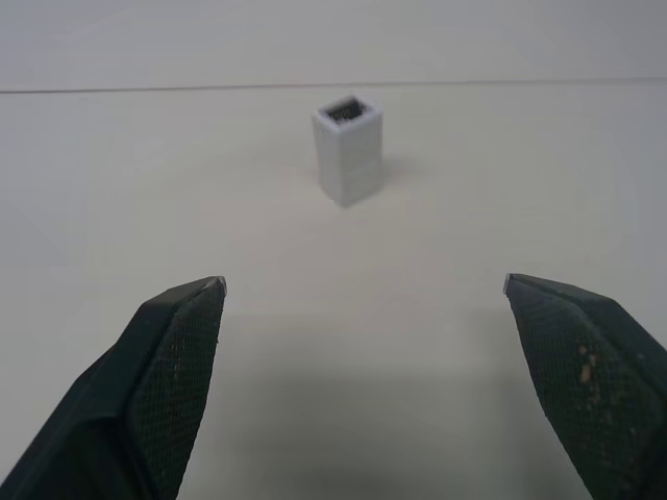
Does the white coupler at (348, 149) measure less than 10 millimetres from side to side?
Nope.
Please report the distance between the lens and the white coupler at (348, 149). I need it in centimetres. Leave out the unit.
14.8
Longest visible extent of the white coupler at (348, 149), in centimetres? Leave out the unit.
4.1
